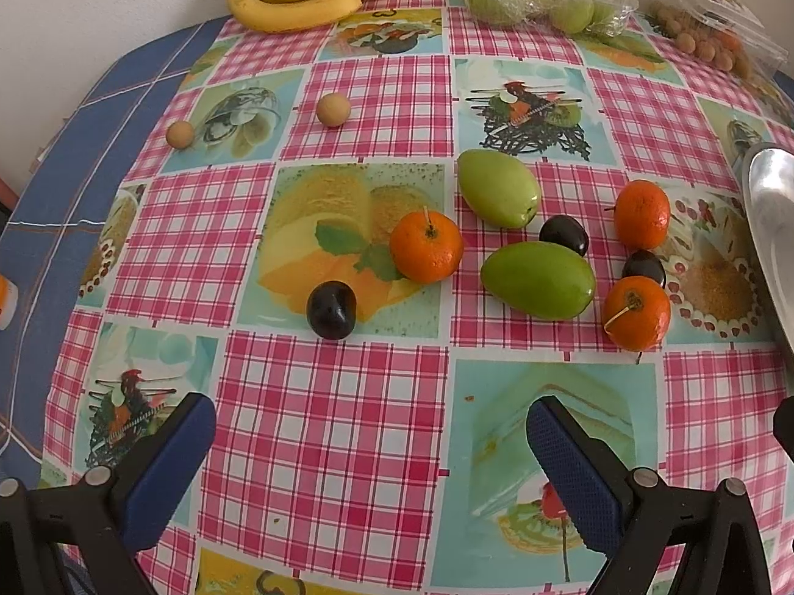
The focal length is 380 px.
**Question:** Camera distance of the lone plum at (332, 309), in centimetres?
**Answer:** Around 17.8 cm

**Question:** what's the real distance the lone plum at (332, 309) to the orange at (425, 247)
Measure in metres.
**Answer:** Around 0.054 m

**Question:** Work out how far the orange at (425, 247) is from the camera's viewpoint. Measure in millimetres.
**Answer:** Around 177 mm

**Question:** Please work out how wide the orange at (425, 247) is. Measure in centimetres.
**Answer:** Around 3.6 cm

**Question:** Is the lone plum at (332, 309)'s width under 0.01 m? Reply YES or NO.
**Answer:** NO

